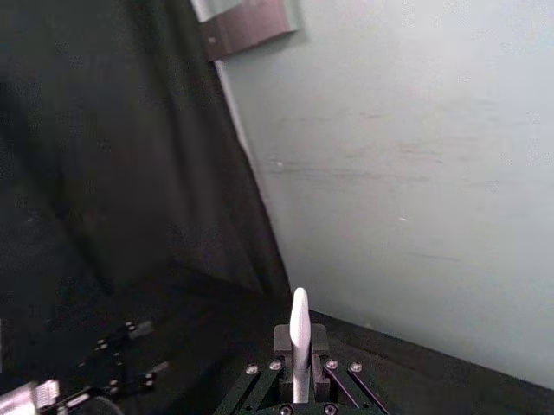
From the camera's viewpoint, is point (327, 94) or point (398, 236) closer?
point (327, 94)

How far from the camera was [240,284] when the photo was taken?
107.6 cm

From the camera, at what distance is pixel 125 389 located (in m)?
0.437

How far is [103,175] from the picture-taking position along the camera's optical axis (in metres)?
0.819

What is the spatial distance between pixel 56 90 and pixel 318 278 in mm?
820

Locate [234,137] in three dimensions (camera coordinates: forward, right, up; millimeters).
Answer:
(923, -114, 190)

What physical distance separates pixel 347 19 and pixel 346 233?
0.491 m

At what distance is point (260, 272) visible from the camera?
107.4 cm

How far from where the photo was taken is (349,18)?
635 millimetres

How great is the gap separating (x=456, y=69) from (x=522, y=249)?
0.352m

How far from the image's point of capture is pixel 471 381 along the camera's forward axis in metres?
0.423

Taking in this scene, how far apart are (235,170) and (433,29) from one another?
0.573 meters

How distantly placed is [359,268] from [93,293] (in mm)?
688

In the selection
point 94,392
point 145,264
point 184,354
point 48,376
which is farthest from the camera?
point 145,264

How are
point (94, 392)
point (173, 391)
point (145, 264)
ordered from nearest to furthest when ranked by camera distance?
point (94, 392), point (173, 391), point (145, 264)

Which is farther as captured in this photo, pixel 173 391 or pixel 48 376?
pixel 48 376

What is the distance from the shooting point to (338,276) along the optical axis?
97.4 cm

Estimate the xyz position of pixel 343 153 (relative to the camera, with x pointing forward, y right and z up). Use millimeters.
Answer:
(779, 152, 125)

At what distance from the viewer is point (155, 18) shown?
79.9cm

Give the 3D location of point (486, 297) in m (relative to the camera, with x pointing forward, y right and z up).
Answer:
(0.718, 0.447, -0.191)

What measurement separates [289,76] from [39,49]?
525 mm

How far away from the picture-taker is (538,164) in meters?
0.554

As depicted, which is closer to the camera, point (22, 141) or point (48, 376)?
point (48, 376)
